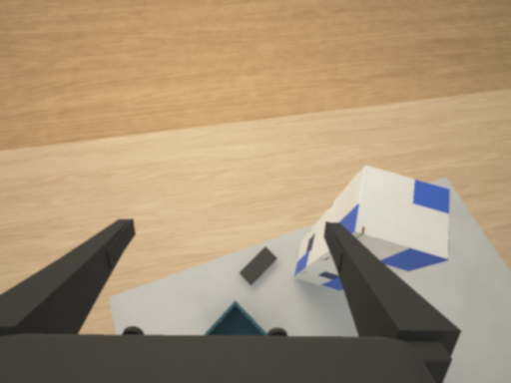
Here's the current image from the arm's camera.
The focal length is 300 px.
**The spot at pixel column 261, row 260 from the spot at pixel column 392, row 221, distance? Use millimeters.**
242

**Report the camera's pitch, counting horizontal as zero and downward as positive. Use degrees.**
66

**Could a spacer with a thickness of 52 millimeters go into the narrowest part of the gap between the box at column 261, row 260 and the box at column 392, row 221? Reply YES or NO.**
NO

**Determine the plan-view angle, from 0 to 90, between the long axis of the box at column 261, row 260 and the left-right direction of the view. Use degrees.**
45

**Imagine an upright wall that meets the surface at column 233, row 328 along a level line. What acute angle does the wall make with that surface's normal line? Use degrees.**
0

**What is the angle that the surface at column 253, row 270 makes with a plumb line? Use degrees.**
90

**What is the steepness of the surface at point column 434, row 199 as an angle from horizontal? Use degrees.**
0

